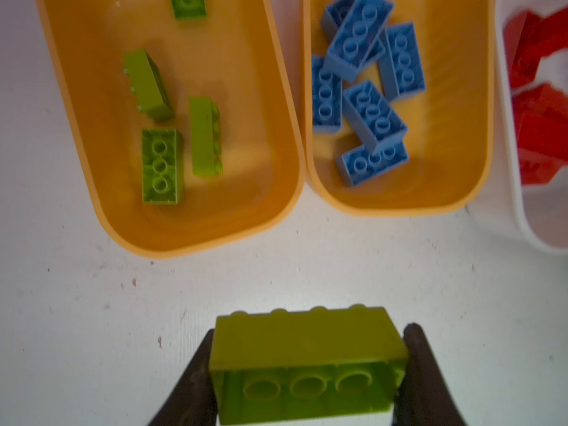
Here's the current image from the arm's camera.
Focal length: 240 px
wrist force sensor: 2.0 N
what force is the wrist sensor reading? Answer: the wrist sensor is reading 2.0 N.
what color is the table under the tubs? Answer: white or light grey
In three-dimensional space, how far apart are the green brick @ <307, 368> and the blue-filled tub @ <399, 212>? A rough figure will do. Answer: 0.16 metres
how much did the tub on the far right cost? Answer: can't tell from the photo
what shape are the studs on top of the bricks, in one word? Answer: round
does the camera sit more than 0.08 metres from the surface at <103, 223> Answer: Yes
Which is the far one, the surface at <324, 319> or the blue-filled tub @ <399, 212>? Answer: The blue-filled tub @ <399, 212>
